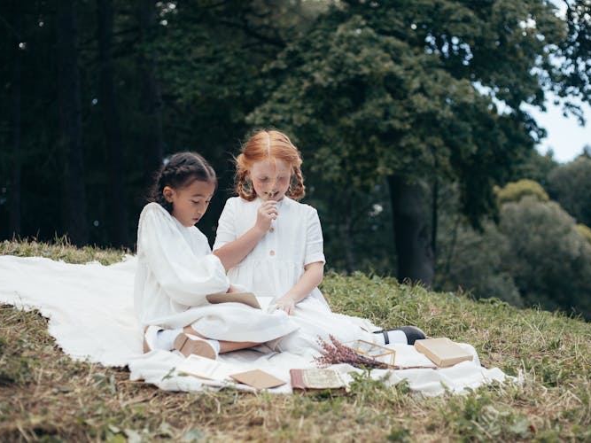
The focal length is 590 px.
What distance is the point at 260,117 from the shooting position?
11607 mm

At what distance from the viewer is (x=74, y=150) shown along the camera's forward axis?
1243 centimetres

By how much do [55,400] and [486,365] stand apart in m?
2.79

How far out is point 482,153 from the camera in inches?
504

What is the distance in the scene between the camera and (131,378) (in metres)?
3.17

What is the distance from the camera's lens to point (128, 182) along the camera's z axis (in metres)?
18.0

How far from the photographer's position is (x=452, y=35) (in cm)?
1252

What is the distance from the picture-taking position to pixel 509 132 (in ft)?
43.4

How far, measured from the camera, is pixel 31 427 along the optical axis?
8.24 ft

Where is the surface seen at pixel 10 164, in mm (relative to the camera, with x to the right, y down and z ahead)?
(-6442, -1291, 13593)

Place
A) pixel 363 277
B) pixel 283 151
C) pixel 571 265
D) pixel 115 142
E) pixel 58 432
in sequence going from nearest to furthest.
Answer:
pixel 58 432 < pixel 283 151 < pixel 363 277 < pixel 115 142 < pixel 571 265

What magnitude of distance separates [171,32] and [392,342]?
1128 cm

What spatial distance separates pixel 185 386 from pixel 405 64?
9.56 m

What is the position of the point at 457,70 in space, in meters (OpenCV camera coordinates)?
(3.52, -3.28, 12.81)

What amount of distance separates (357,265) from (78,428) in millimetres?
25578

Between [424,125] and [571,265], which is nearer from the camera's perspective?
[424,125]

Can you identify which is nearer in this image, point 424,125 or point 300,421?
point 300,421

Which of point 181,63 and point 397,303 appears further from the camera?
point 181,63

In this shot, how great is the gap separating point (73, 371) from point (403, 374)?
1.83 m

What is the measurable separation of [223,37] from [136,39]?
7.62 ft

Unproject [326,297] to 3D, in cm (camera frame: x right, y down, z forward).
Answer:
(31, 75, 587)

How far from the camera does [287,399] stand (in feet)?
9.96

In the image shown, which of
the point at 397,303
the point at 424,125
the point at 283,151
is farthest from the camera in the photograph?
the point at 424,125
